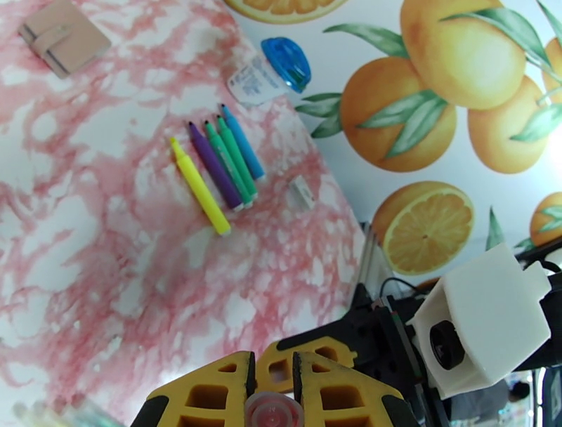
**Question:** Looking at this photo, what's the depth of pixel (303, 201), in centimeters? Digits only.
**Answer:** 49

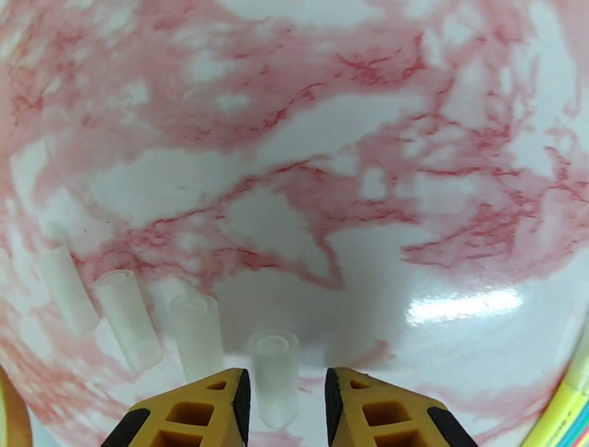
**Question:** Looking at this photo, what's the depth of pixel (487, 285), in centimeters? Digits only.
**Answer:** 8

